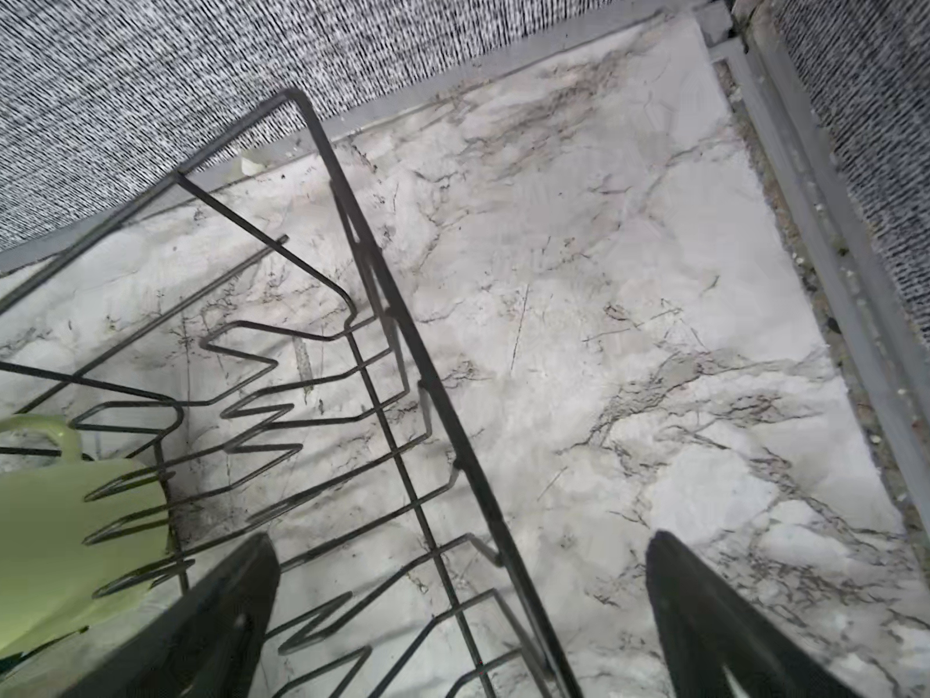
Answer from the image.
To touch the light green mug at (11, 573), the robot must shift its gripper 19.0 cm left, 7.3 cm down and 4.6 cm forward.
